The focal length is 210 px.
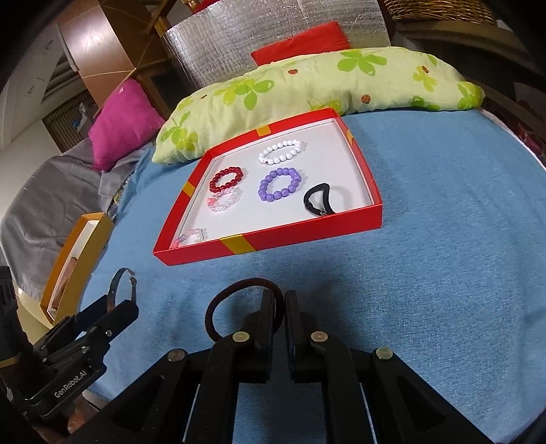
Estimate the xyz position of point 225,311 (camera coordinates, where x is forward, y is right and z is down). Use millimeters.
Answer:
(183, -48, 66)

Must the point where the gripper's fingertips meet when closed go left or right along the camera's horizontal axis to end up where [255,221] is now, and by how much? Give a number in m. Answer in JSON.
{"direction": "left", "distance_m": 0.025}

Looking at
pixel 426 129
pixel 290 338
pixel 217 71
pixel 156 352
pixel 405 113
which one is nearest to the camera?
pixel 290 338

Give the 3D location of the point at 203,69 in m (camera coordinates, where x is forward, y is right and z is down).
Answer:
(0.731, -0.363, -0.847)

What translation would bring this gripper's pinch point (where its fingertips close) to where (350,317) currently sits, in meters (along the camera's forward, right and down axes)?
(0.011, 0.053, 0.020)

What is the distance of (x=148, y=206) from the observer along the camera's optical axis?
1.395 ft

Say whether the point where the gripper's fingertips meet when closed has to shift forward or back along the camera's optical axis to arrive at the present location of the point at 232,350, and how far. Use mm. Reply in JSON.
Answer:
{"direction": "back", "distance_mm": 62}

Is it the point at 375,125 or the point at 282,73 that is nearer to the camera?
the point at 375,125

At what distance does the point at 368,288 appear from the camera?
0.148 meters

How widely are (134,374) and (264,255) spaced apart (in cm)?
22.3

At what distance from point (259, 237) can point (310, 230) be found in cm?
4.6

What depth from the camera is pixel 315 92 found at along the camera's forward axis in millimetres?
306

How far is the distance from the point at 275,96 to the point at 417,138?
0.862 ft

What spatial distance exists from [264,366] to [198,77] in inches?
46.59

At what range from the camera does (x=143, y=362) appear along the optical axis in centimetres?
18.1

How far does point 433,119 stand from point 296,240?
349 millimetres

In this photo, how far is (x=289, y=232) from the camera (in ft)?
0.602

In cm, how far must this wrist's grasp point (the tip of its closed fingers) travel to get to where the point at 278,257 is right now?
7.1

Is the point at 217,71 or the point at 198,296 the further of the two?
the point at 217,71

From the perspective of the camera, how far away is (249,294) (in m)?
0.185

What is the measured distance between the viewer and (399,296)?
13.3cm

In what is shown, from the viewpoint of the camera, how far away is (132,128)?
0.600 m

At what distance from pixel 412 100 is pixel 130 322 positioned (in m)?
0.517

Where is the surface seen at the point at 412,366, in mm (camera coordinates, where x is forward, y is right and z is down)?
(101, 92, 85)

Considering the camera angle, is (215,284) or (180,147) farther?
(180,147)

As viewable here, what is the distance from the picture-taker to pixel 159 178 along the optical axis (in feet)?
1.742

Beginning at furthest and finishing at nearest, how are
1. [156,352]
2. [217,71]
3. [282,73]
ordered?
[217,71] > [282,73] > [156,352]
